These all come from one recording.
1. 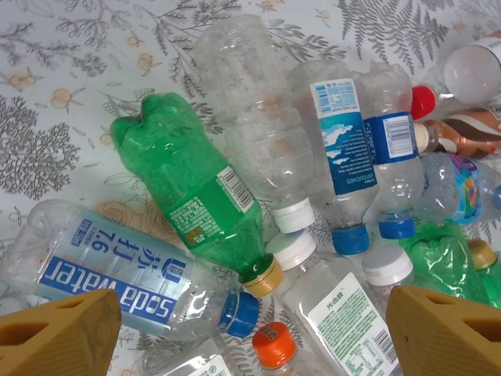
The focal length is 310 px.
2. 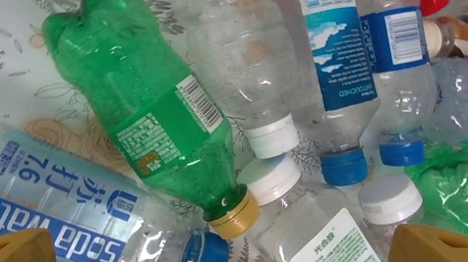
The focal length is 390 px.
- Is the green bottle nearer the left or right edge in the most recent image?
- left
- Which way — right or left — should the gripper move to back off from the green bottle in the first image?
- right
